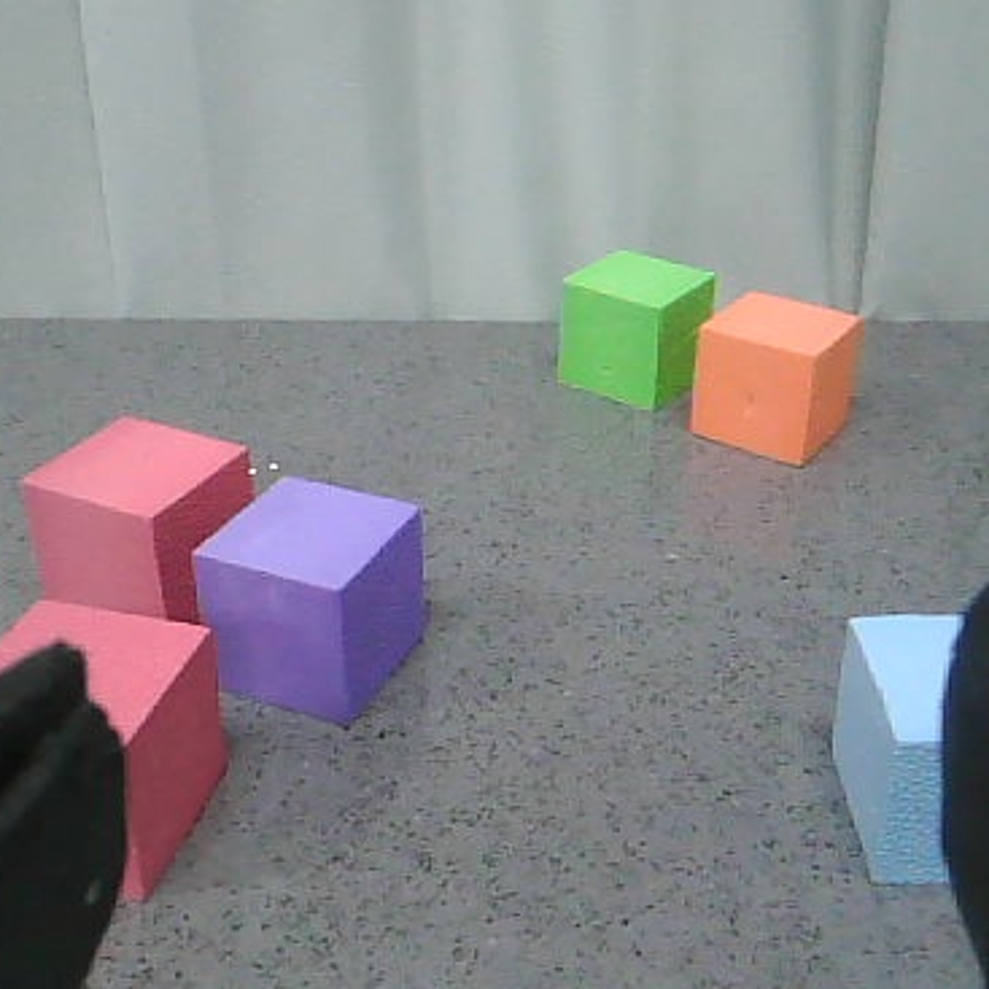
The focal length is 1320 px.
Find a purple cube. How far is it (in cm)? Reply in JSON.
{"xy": [313, 578], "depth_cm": 45.4}
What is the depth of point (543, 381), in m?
0.730
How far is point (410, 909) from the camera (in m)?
0.406
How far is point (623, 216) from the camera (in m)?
0.778
